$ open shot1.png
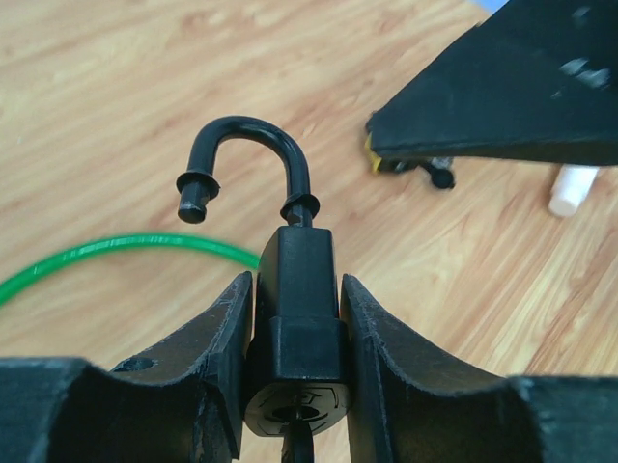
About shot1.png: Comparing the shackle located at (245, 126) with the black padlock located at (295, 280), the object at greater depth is the shackle.
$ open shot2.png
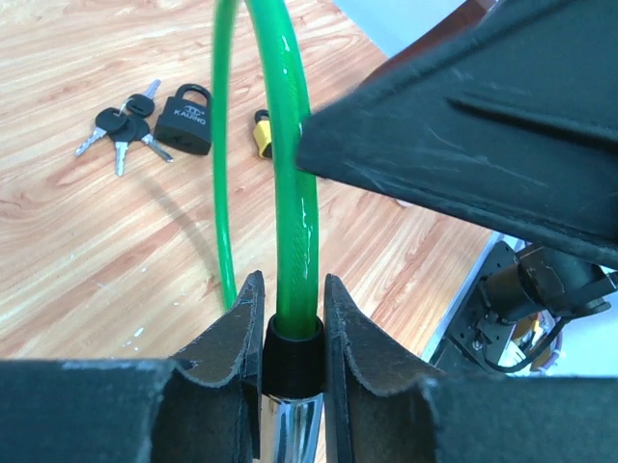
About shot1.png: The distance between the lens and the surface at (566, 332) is 362 millimetres.
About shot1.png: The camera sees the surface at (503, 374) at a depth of 333 millimetres.
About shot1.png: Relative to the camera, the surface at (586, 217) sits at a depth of 433 millimetres.
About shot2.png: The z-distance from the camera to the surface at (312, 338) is 122 millimetres.
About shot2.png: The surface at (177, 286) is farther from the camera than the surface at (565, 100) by 280 millimetres.
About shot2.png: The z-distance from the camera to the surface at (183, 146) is 423 millimetres.
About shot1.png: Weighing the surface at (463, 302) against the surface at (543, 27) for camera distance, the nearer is the surface at (543, 27).
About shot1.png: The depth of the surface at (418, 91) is 123 millimetres.
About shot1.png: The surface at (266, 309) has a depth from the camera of 118 millimetres.
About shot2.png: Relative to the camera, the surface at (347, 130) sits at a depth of 90 millimetres.
